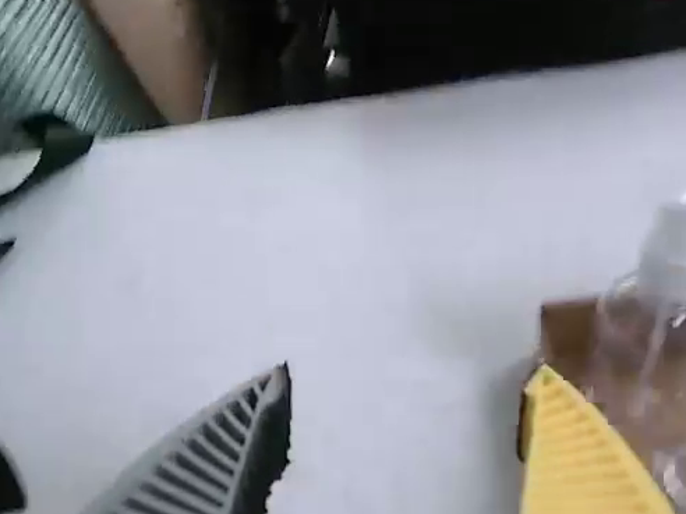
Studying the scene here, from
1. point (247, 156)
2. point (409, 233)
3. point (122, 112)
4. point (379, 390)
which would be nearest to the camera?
point (379, 390)

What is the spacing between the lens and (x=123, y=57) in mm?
1082

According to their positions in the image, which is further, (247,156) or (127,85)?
(127,85)

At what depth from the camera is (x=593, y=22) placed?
578mm

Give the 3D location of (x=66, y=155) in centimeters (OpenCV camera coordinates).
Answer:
(-22.7, -8.3, 51.5)

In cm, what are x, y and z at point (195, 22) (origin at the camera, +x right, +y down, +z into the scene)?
(-29.1, -46.3, 124.0)

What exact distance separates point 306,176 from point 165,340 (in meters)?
0.153

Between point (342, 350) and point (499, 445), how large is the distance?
0.099 meters

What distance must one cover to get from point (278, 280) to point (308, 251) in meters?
0.028

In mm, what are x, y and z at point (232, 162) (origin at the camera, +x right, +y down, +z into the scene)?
(-85, -72, 479)

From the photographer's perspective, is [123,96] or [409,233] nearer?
[409,233]

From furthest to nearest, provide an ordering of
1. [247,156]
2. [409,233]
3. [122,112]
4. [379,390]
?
[122,112], [247,156], [409,233], [379,390]

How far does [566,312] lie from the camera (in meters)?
0.301

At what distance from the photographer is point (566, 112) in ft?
1.470

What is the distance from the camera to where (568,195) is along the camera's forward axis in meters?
0.398

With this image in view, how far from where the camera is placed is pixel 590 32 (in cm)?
58.4

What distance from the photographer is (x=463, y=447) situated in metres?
0.312

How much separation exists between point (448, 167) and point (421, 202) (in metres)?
0.036

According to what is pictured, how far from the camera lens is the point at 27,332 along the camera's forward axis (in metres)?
0.411

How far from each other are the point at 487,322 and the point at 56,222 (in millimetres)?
324

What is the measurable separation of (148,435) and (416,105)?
0.987ft

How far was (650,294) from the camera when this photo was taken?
8.77 inches

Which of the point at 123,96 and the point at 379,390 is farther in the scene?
the point at 123,96
